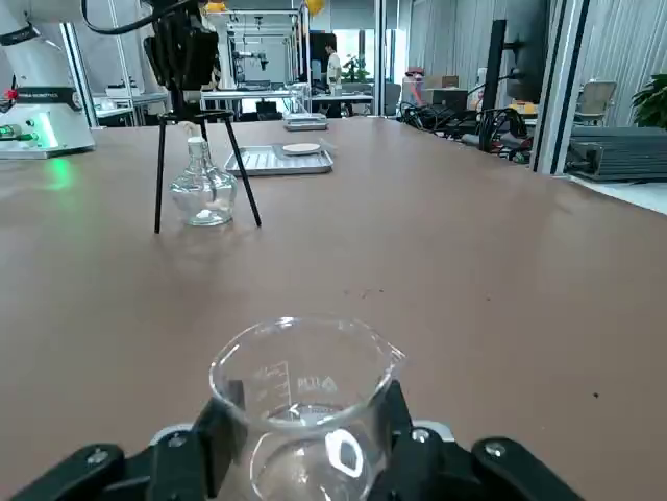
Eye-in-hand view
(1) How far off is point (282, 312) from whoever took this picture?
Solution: 294 millimeters.
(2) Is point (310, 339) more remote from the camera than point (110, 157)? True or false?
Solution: False.
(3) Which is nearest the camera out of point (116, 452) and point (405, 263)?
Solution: Point (116, 452).
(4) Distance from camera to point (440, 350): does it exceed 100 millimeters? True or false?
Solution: True.
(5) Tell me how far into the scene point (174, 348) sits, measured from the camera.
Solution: 258 millimeters.
